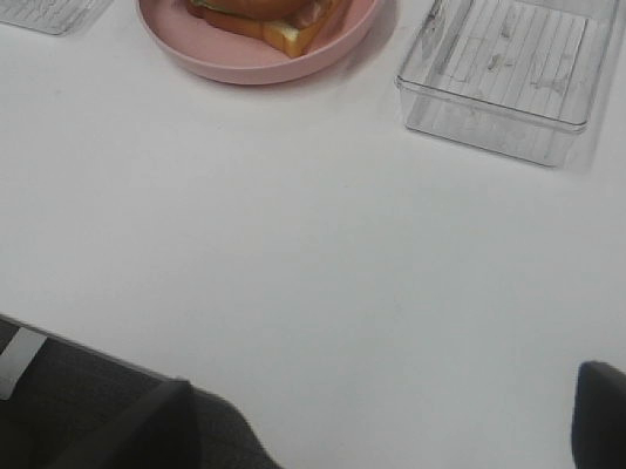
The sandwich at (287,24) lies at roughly 0.467 metres from the camera.
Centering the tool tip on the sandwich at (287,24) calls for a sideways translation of 0.061 metres to the left.
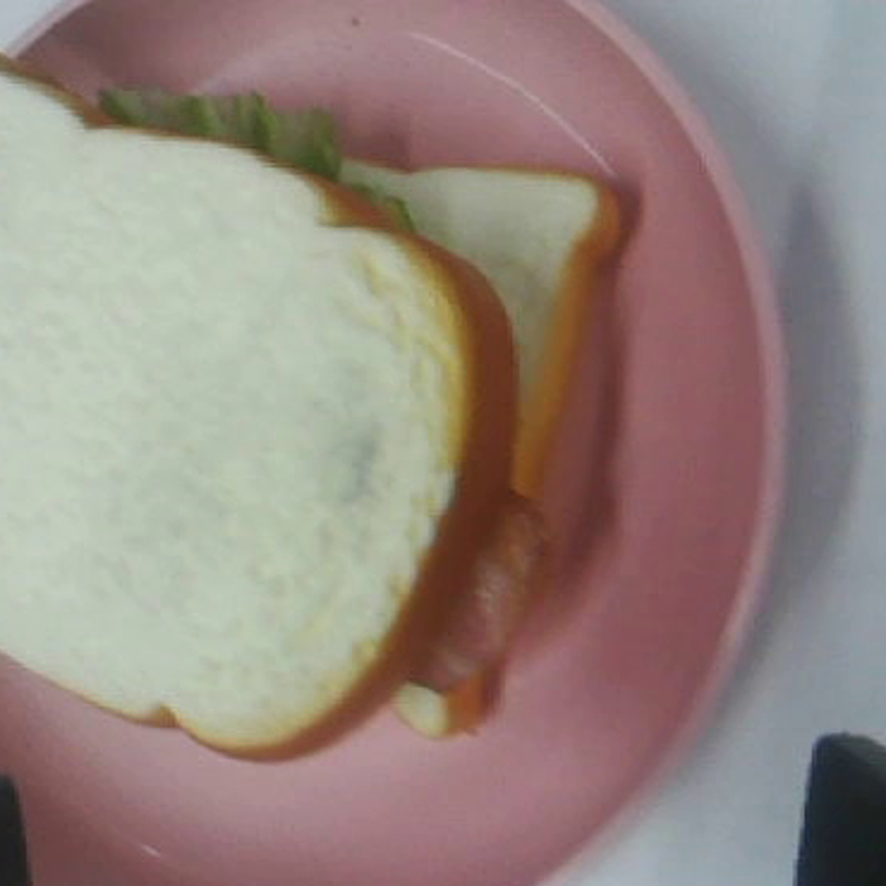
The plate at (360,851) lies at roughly 0.252 metres from the camera.
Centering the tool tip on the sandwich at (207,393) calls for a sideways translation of 0.030 metres to the left.
